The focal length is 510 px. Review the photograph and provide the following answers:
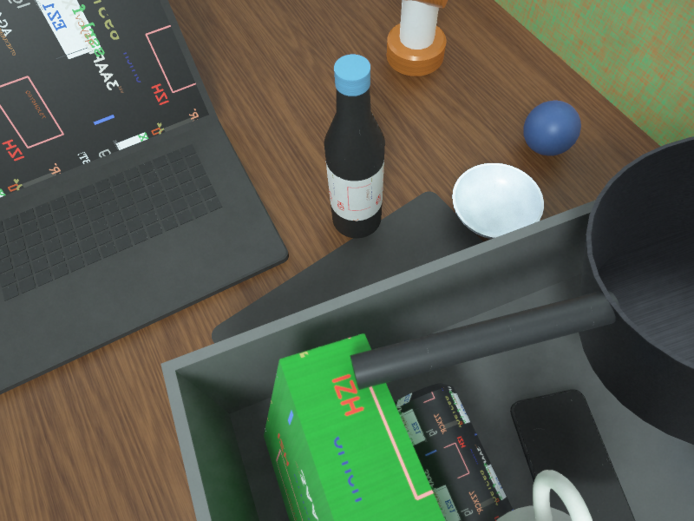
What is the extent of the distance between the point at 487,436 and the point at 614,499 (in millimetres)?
120

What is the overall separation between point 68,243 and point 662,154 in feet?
2.009

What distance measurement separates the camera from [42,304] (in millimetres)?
575

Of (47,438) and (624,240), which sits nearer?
(624,240)

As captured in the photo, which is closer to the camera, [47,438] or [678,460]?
[678,460]

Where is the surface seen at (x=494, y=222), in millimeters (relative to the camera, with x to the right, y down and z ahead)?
(175, -45, 612)

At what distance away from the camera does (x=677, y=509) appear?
47.0 cm

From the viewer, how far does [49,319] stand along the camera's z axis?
56.7 centimetres

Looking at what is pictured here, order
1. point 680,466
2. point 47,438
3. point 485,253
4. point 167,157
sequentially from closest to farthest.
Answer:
point 485,253, point 680,466, point 47,438, point 167,157

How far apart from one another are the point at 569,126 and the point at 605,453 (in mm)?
362

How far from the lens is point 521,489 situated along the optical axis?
482 mm

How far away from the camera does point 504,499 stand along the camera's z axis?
37.8 centimetres

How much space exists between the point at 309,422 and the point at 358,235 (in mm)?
325

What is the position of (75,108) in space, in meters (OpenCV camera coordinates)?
(-0.329, -0.184, 0.622)

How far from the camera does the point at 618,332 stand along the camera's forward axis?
1.082 ft

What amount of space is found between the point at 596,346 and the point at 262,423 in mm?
319

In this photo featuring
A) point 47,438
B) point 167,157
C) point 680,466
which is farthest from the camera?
point 167,157

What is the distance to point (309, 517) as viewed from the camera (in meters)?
0.360

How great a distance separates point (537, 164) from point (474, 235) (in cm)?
13.8

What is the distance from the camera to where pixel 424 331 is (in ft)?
1.760

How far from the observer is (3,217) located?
0.630 metres

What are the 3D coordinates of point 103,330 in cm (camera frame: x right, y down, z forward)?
(-26.5, 7.6, 55.8)

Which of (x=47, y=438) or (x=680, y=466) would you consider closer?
(x=680, y=466)
